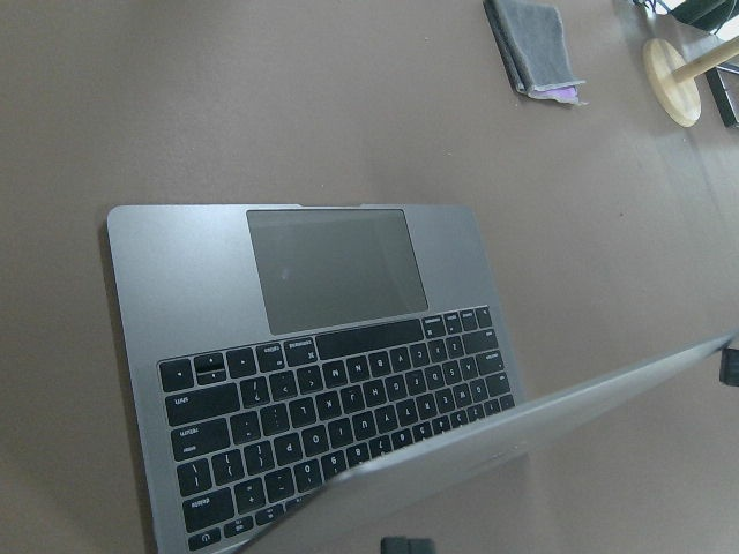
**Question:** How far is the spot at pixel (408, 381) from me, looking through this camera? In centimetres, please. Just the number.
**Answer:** 39.0

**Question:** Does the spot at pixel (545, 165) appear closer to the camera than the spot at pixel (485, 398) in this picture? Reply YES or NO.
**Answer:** NO

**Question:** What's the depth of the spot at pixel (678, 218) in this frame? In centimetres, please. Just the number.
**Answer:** 74.0

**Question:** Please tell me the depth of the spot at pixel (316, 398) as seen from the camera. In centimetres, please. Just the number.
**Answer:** 34.4

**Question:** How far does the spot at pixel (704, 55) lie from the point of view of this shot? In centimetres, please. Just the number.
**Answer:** 80.3

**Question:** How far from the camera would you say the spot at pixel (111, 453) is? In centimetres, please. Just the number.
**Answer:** 28.0

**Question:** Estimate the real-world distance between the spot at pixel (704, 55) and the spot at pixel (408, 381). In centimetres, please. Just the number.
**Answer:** 75.3

